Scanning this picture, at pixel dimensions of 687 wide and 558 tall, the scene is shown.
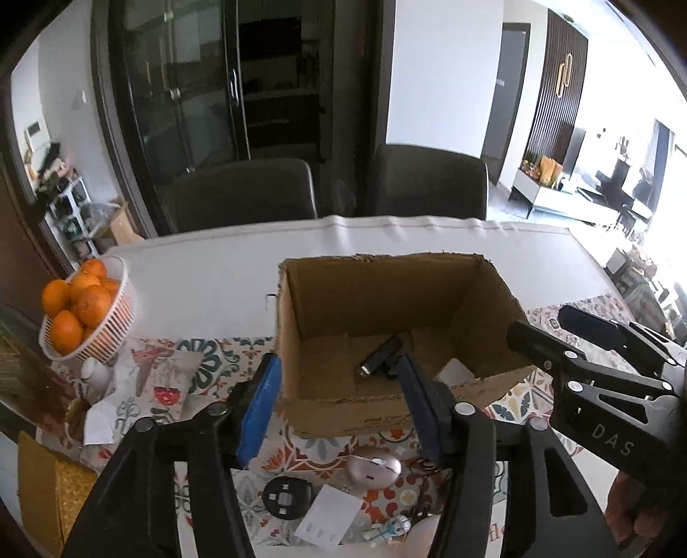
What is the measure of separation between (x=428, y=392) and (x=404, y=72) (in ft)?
4.530

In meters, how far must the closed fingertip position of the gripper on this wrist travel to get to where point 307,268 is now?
0.148

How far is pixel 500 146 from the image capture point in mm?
2525

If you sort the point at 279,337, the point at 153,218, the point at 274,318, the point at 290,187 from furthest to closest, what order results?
the point at 153,218, the point at 290,187, the point at 274,318, the point at 279,337

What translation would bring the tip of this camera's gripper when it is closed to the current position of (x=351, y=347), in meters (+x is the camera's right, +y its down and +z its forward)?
(0.014, 0.041, 0.224)

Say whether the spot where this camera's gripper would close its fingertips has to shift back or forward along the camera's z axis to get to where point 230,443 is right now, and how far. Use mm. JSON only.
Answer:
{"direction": "back", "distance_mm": 61}

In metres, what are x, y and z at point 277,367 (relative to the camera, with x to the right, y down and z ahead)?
(-0.029, 0.035, 0.116)

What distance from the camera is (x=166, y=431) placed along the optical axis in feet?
0.226

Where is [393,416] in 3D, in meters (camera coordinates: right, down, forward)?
(0.048, 0.113, 0.216)

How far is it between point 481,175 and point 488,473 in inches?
34.00

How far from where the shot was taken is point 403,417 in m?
0.222

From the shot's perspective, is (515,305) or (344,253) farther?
(344,253)

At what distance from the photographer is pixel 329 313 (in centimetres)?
31.9

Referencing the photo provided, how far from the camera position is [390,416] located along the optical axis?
0.213 m

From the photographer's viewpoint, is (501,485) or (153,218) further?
(153,218)

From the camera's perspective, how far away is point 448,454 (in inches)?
2.58

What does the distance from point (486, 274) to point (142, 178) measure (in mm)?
1804

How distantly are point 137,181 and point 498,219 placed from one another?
2.860m

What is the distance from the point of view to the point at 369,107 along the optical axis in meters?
1.178

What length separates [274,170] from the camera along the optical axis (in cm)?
55.3

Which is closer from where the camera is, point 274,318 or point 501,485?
point 501,485

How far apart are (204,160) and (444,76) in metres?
1.379

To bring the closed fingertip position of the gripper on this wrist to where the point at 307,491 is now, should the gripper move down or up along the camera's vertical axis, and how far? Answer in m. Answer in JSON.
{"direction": "down", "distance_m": 0.179}

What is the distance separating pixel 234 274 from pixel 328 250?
0.611 feet

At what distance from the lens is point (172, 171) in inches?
48.71

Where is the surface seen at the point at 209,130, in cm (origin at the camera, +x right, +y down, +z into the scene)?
(-70.7, -87.1, 110.3)

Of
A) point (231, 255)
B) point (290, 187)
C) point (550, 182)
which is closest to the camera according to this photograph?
point (231, 255)
